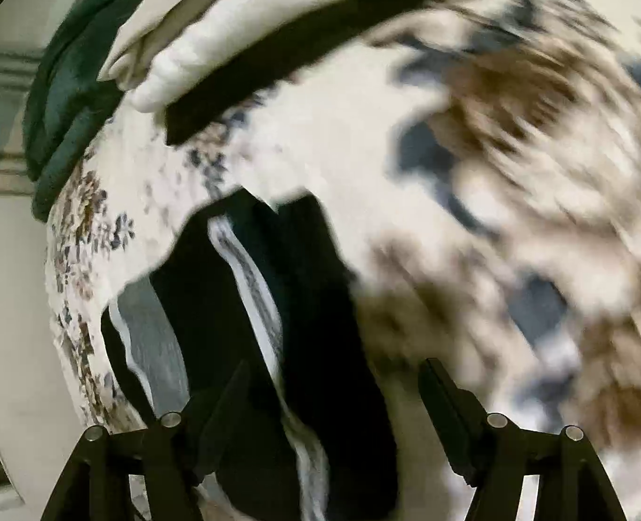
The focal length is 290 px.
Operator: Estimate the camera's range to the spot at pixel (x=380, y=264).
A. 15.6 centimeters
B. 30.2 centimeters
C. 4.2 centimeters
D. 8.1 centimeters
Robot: A
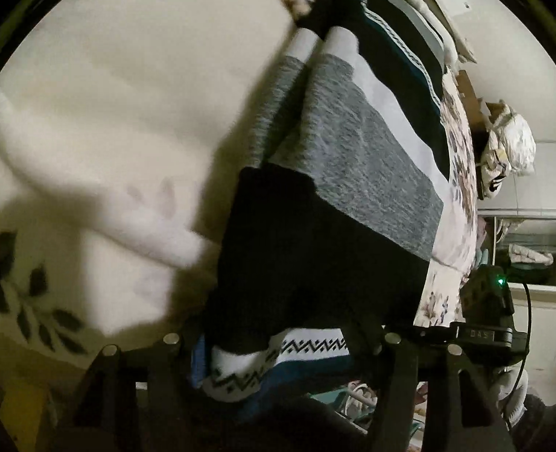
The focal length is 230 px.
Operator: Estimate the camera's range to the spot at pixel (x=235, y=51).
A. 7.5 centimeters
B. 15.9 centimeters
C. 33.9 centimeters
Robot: A
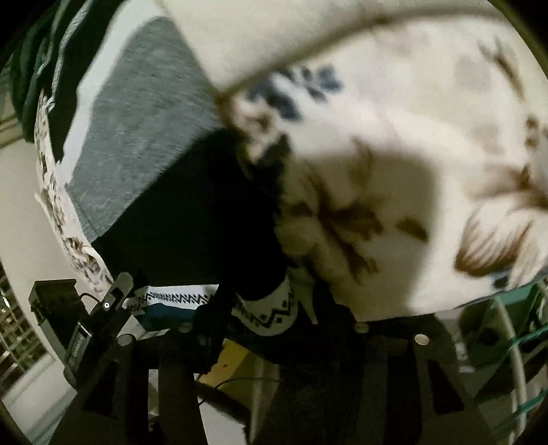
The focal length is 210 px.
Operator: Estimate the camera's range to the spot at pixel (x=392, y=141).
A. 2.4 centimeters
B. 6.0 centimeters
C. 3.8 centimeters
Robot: B
